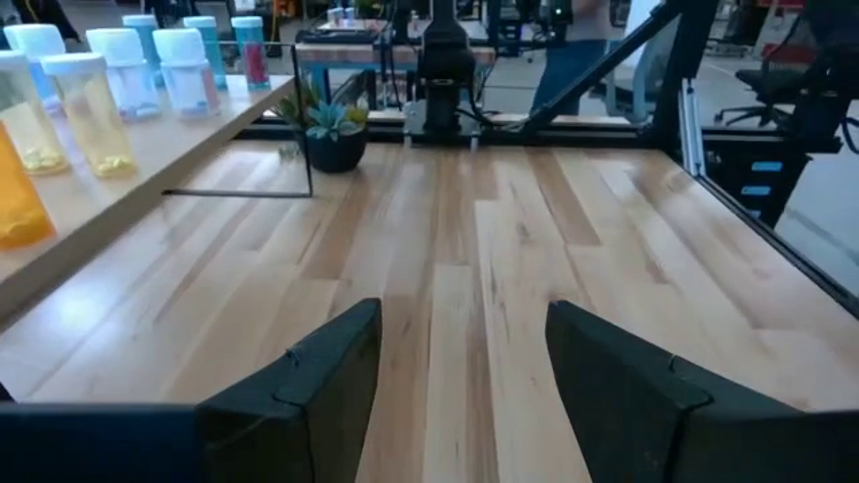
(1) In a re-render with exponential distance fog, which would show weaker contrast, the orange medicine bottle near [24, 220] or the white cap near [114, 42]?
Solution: the white cap
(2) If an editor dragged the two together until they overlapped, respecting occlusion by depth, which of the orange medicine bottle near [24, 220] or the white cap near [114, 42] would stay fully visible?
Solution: the orange medicine bottle
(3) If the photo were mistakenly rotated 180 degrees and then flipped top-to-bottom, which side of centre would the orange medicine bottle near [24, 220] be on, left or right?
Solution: right
